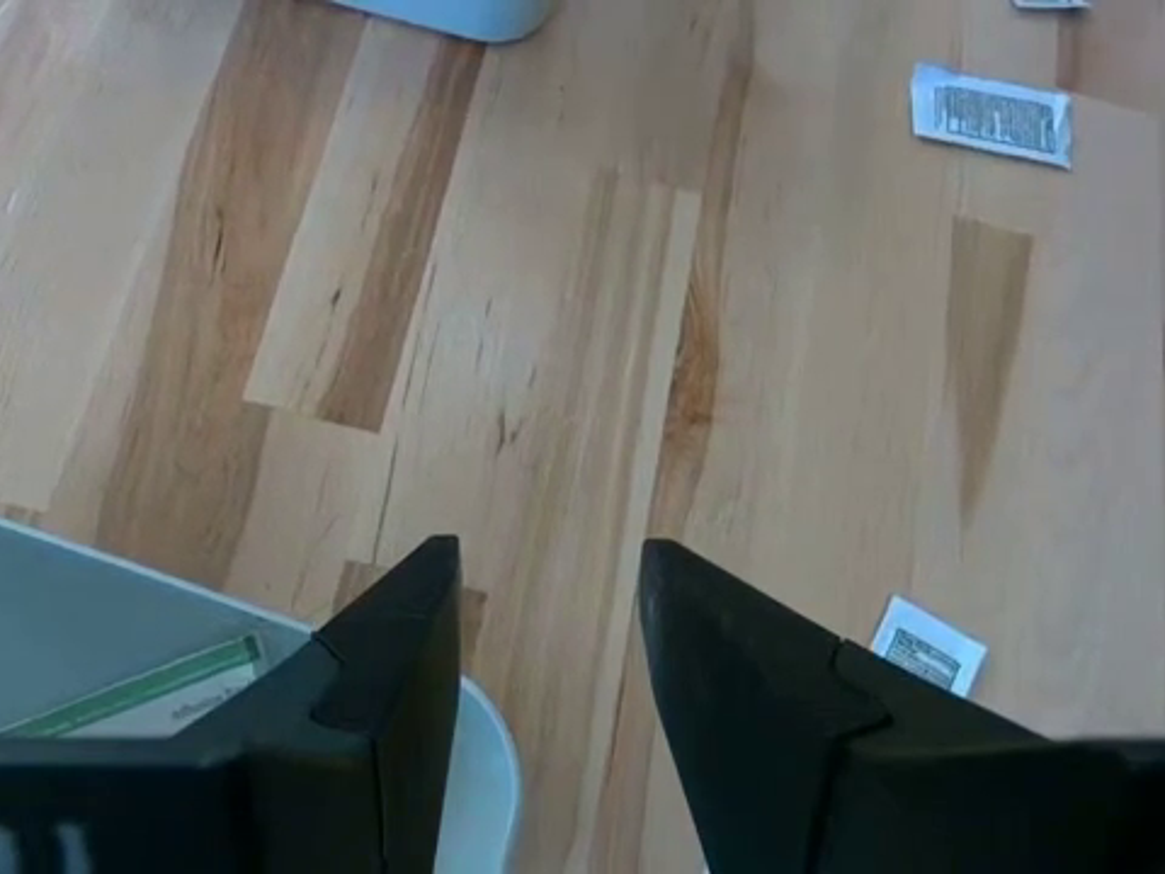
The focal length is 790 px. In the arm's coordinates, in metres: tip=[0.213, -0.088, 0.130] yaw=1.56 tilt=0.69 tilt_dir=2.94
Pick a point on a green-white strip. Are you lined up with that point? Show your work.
Green-white strip: at (137, 693)
Where the gripper would land if it went straight down: (458, 651)
Gap right in the image ~ -0.090 m
Gap up in the image ~ -0.013 m
Image right, in the arm's axes = (cos(yaw), sin(yaw)) = (cos(1.56), sin(1.56)) = (0.011, 1.000)
Image up, in the arm's axes = (-sin(yaw), cos(yaw)) = (-1.000, 0.011)
Move = gap right * image right + gap up * image up = -0.090 * (0.011, 1.000) + (-0.013) * (-1.000, 0.011) = (0.012, -0.090) m
Goal = tip + move = (0.213, -0.088) + (0.012, -0.090) = (0.225, -0.178) m
Distance to move = sqrt(0.012**2 + (-0.090)**2) = 0.091 m
Lined up (within 0.02 m)? 0.091 >= 0.02, so no
